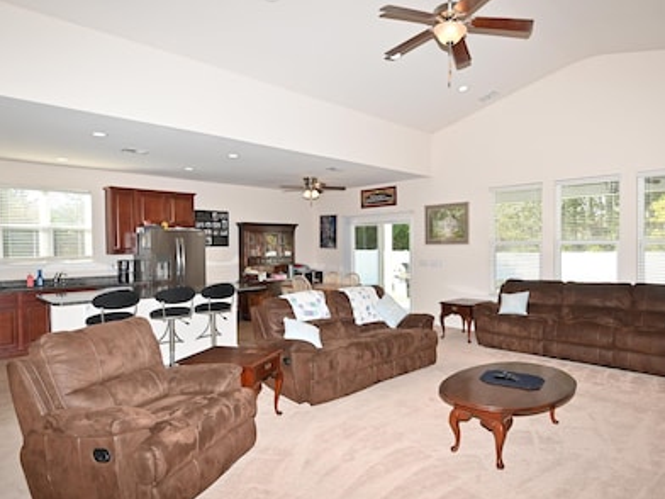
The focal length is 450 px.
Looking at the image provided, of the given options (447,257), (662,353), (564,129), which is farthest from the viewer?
(447,257)

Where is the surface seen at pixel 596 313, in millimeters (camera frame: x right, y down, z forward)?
(3344, 803, 5395)

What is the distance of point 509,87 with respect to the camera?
20.7ft

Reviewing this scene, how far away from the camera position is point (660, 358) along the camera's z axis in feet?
14.8

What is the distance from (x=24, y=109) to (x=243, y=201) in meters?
5.18

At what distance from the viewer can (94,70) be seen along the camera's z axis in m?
4.05

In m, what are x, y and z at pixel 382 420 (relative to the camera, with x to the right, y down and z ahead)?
(0.43, 1.42, 3.69)

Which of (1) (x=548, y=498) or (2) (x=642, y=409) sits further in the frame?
(2) (x=642, y=409)

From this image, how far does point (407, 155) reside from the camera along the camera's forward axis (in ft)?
24.3

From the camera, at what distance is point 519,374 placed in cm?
346

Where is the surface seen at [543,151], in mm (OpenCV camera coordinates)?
(3127, -1433, 6367)

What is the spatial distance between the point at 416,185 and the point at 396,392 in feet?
15.6

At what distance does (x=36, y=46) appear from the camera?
3764 millimetres

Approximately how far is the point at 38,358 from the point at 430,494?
2.36 m

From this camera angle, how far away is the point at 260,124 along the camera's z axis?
17.1ft

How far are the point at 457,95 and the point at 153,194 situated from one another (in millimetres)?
5048

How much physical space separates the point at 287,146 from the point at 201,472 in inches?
151

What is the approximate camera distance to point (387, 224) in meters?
9.12

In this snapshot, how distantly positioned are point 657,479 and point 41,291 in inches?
271

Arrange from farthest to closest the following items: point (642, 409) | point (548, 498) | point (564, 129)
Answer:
point (564, 129)
point (642, 409)
point (548, 498)

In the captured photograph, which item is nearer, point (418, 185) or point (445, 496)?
point (445, 496)

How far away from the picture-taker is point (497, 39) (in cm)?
482
